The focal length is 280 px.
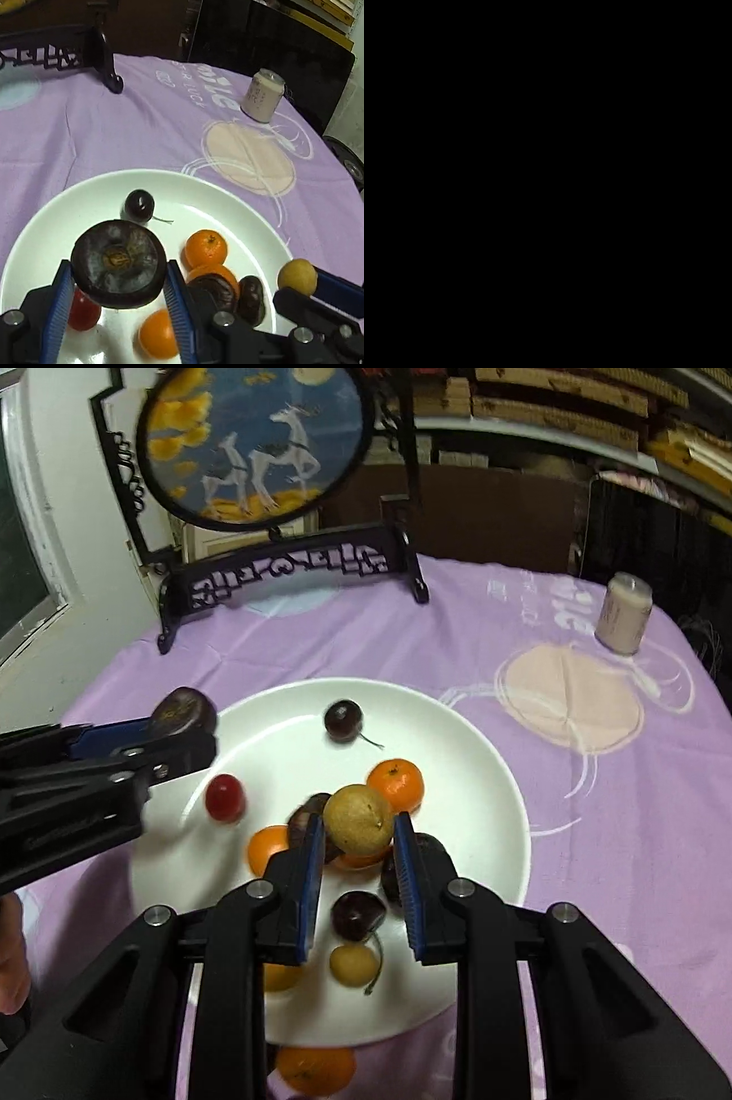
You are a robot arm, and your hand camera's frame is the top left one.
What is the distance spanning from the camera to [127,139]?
1.131ft

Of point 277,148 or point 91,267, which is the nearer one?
point 91,267

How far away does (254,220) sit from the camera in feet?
0.895

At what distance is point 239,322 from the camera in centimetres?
7.7

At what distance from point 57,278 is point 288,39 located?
134.3 cm

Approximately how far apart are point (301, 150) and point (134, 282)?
1.504ft

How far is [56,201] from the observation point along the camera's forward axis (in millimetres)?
202

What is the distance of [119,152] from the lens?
1.055 feet

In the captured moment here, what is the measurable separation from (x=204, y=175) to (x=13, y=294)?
253 mm

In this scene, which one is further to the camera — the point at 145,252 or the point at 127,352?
the point at 127,352

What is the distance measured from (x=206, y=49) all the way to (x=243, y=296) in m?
1.068

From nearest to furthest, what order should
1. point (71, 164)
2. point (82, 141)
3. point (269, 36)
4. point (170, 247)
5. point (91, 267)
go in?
point (91, 267), point (170, 247), point (71, 164), point (82, 141), point (269, 36)

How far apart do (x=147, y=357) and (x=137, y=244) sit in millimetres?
120

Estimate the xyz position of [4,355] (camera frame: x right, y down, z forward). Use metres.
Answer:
(-0.043, 0.045, 0.049)

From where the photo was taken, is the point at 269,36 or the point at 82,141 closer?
the point at 82,141

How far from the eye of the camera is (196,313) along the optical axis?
0.273 feet

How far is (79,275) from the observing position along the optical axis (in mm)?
100

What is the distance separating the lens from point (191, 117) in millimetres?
433

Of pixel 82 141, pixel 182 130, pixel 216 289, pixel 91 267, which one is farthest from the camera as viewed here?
pixel 182 130

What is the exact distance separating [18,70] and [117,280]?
45.2 cm

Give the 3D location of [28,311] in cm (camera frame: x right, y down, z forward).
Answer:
(-4.8, 4.2, 7.2)

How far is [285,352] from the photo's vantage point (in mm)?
71

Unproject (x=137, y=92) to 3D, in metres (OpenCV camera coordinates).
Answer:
(-0.069, -0.149, 0.438)
